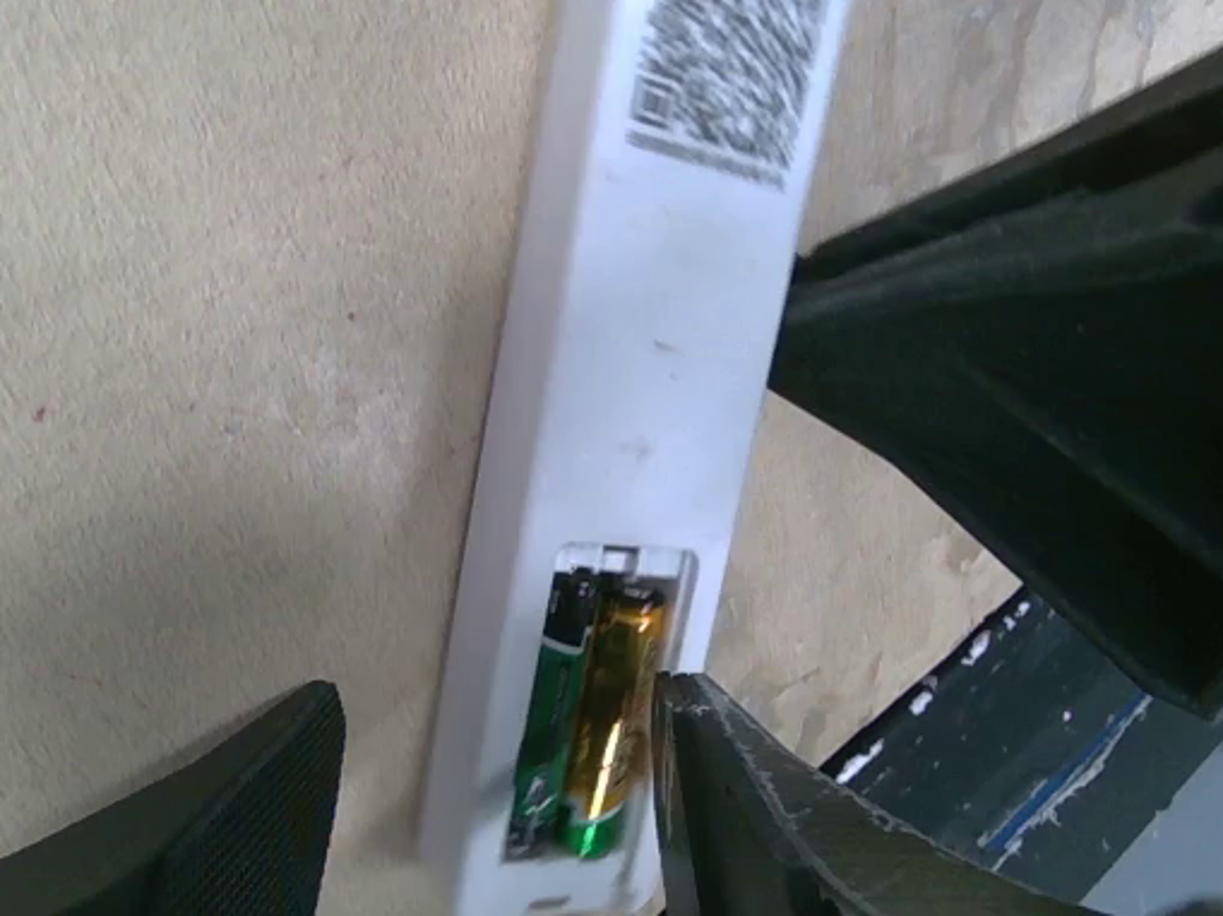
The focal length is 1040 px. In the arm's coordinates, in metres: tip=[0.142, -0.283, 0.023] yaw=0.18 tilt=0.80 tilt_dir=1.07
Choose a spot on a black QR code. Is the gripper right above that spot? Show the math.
Black QR code: pixel (736, 18)
Going straight down, the gripper lands at: (508, 690)
Error right in the picture ≈ 0.031 m
Error up in the picture ≈ 0.091 m
Picture right, in the arm's axes = (cos(yaw), sin(yaw)) = (cos(0.18), sin(0.18)) = (0.984, 0.179)
Picture up, in the arm's axes = (-sin(yaw), cos(yaw)) = (-0.179, 0.984)
Move = error right · picture right + error up · picture up = 0.031 · (0.984, 0.179) + 0.091 · (-0.179, 0.984) = (0.014, 0.095) m
Target = tip + move = (0.142, -0.283) + (0.014, 0.095) = (0.156, -0.188) m
Length of the move = √(0.014² + 0.095²) = 0.096 m
Lined up (within 0.02 m)? 0.096 ≥ 0.02, so no
